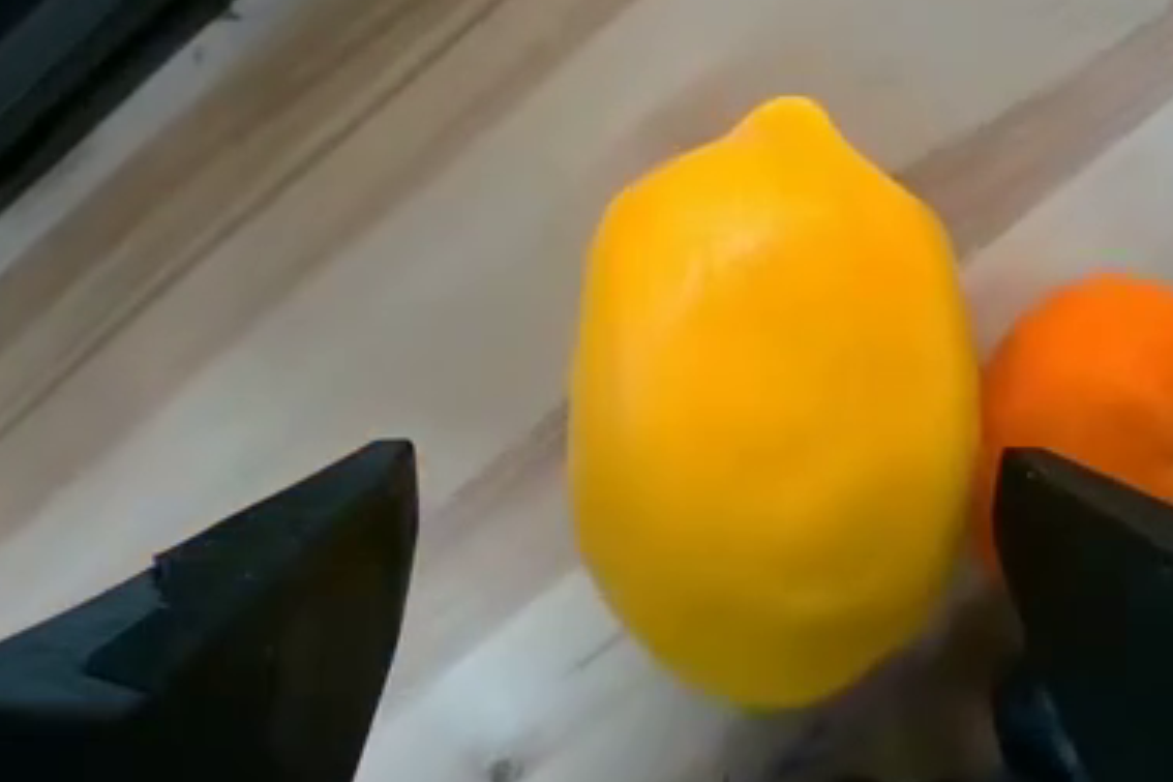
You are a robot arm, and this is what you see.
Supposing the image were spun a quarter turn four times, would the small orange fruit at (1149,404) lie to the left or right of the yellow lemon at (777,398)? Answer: right
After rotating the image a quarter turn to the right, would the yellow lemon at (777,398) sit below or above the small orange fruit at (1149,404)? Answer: above
